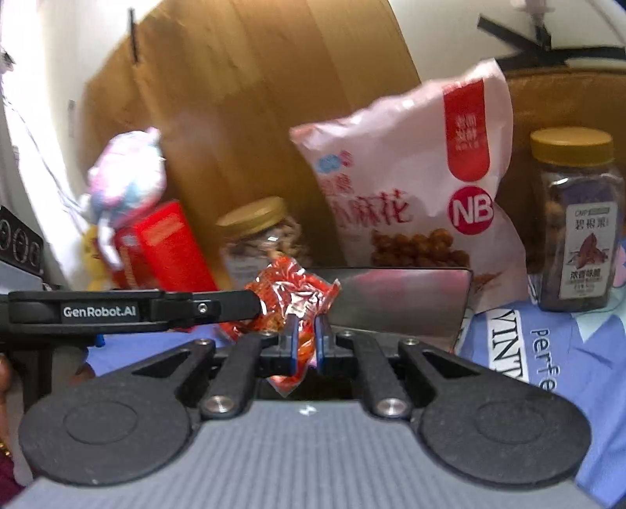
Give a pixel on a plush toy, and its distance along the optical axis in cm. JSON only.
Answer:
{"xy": [125, 176], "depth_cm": 36.1}

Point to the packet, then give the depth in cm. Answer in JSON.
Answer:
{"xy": [291, 302], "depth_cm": 19.3}

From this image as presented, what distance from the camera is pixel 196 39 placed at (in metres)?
0.319

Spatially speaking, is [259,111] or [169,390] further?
[259,111]

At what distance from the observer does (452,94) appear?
20.8cm

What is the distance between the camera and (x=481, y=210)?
0.711 ft

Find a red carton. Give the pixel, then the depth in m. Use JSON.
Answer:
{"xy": [160, 251], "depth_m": 0.405}

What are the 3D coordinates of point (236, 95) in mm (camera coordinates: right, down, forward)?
(-93, -210, 348)

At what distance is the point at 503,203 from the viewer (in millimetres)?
239

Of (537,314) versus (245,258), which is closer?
(537,314)

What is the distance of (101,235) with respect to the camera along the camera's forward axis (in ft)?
1.177

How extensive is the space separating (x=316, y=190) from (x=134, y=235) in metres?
0.272

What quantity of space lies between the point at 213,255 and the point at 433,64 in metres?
0.450

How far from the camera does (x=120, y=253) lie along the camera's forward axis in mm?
397

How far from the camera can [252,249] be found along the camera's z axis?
34.6 centimetres

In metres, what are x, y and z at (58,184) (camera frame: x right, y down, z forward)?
(-0.720, -0.194, 0.609)

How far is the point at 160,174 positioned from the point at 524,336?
1.697 feet

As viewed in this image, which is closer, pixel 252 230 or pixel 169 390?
pixel 169 390

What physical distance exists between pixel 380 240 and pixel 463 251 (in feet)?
0.278

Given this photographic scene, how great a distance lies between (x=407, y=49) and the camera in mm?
248
